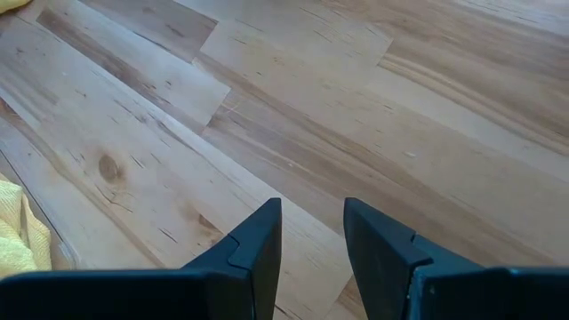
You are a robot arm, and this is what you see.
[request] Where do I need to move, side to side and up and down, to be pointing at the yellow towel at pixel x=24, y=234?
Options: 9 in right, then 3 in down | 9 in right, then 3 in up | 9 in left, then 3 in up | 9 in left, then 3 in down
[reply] 9 in left, then 3 in down
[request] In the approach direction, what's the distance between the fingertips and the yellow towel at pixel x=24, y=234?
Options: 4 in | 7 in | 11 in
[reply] 4 in
